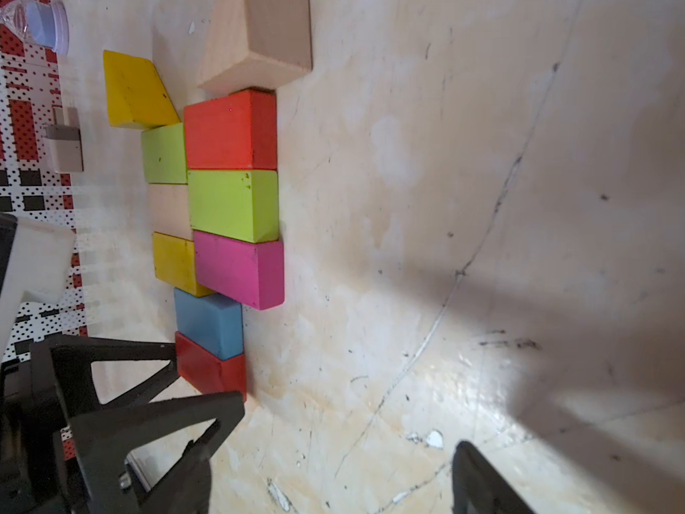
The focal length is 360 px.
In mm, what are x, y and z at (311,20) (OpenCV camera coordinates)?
(-12, -84, 139)

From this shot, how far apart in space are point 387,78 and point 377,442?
126mm

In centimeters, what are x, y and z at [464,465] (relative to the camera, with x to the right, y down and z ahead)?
(3.1, 5.0, 9.2)

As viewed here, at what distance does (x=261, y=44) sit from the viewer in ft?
0.41

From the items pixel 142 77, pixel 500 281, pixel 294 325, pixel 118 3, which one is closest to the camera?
pixel 500 281

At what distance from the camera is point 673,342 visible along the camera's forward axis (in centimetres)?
8.2

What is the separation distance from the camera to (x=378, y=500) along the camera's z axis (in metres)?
0.15

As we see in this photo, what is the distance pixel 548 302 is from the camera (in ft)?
0.32

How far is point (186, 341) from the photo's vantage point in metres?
0.22

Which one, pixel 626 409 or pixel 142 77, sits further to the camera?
pixel 142 77

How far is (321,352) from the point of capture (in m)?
0.16

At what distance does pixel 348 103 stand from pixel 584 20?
0.07m

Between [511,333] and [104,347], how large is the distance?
0.734ft

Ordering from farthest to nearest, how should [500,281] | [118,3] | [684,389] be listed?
1. [118,3]
2. [500,281]
3. [684,389]

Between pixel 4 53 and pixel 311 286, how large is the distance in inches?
20.98

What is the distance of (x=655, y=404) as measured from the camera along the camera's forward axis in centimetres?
8.6

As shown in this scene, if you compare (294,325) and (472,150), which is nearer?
(472,150)

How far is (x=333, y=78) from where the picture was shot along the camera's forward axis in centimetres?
13.6

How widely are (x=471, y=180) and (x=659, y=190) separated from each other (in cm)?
4.1

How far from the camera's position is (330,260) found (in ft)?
0.49

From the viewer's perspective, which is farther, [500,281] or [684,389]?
[500,281]

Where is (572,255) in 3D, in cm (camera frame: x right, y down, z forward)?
(5.7, 0.0, 9.3)

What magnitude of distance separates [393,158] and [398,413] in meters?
0.09
